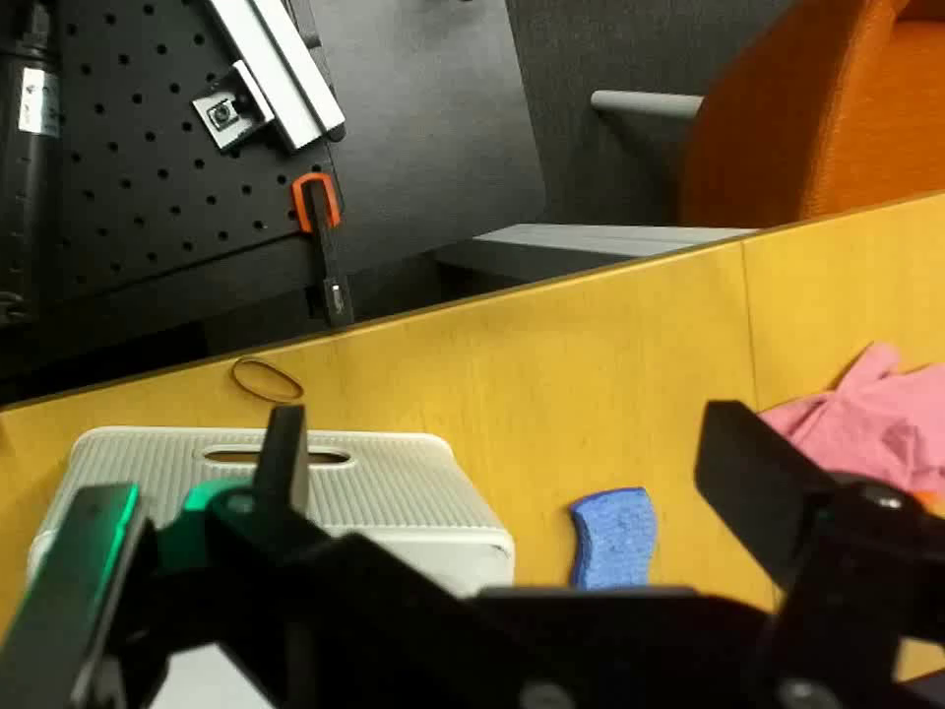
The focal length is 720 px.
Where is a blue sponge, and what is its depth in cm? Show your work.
Location: (614, 536)
Edge pixels: (577, 539), (656, 538)
Apparent size = sqrt((656 - 577)^2 + (539 - 538)^2) = 79 px
True size ≈ 7.0 cm
Depth = focal length * true size / apparent size = 720 * 7.0 / 79 = 63.8 cm
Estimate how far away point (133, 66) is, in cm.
48.0
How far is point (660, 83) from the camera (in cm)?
145.2
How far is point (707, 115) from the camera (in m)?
1.066
